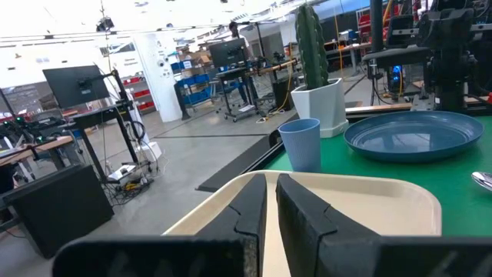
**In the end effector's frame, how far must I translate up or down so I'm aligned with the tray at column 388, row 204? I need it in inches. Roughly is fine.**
6 in down.

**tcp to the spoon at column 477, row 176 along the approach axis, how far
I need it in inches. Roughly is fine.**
9 in.

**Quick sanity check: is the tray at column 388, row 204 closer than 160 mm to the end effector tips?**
No.

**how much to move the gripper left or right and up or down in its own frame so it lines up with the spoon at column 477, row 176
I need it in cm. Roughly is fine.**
32 cm right; 11 cm down.

